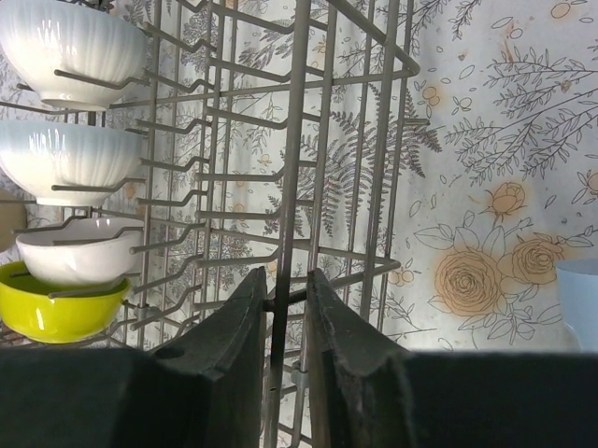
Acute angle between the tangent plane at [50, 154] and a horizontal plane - 45°
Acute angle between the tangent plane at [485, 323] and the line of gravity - 90°
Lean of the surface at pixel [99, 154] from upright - 14°
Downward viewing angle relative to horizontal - 57°
